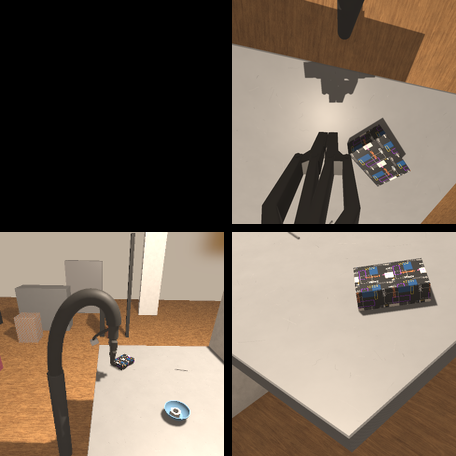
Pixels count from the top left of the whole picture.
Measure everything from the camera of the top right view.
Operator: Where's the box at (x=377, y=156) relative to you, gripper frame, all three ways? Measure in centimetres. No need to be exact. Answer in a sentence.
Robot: Measured from the fingertips in the gripper frame, the box at (x=377, y=156) lies 9cm to the right, 7cm down and 4cm forward.
